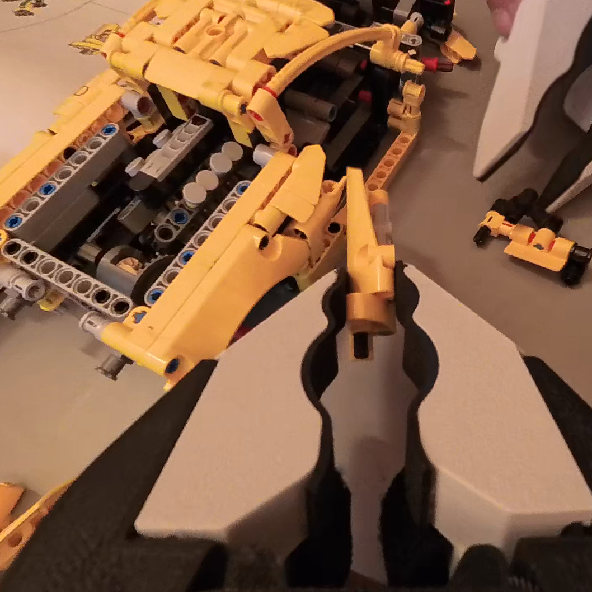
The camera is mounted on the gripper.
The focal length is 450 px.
camera to the point at (x=139, y=96) distance pls
(in millimeters) Use a full sentence. Along the camera's viewing axis, the point at (x=139, y=96) is 193 mm out.
Need depth of the point at (x=519, y=451) from the camera. (in millimeters) Use a full sentence. The depth at the point at (x=519, y=451) is 68 mm.
Next: the point at (x=218, y=409) or the point at (x=24, y=78), which is closer to the camera? Use a full sentence. The point at (x=218, y=409) and the point at (x=24, y=78) differ in depth, and the closer of them is the point at (x=218, y=409).
Check: the point at (x=174, y=210) nearer than 100 mm to camera? No
Is it more than 140 mm from the camera to the point at (x=259, y=499)? No
